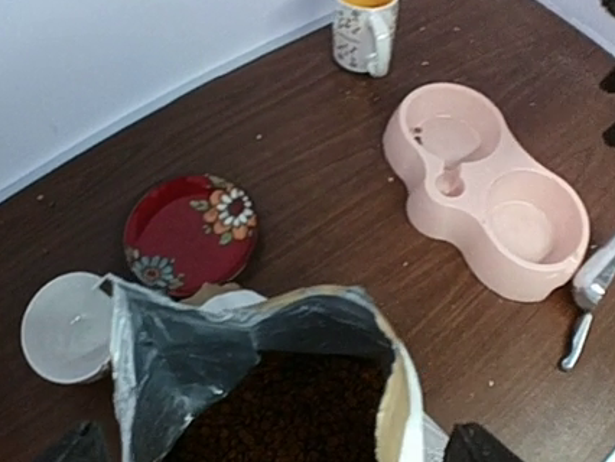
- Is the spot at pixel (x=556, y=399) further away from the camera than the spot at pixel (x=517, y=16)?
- no
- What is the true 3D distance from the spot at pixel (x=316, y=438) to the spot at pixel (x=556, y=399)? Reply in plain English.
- ~11.1 in
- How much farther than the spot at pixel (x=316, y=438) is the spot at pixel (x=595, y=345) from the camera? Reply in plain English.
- 5.3 in.
